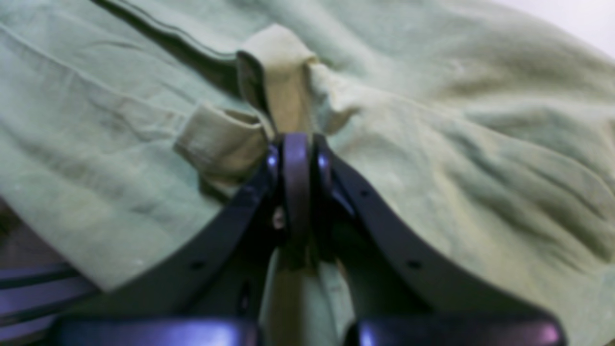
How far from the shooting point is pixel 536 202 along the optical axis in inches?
4.20

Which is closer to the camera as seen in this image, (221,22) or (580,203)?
(580,203)

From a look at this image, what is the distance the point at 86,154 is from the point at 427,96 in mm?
167

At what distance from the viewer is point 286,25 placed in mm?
134

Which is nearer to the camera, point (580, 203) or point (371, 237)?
point (371, 237)

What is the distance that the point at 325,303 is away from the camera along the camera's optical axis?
107mm

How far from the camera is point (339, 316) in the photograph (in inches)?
4.18

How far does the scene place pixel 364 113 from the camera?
0.119 m

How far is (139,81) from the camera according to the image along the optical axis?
13.7 centimetres

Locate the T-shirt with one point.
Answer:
(284, 62)

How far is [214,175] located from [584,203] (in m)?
0.148

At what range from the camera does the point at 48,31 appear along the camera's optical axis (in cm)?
14.4

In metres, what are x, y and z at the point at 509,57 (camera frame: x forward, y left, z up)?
(0.119, -0.092, 0.053)

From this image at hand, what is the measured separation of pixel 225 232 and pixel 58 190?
119 mm

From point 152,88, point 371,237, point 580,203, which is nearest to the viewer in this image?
point 371,237

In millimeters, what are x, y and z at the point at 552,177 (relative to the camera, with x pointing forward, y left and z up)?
(104, -98, -1)

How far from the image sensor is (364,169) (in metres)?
0.118

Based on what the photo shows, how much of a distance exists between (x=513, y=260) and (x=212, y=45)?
16.9cm
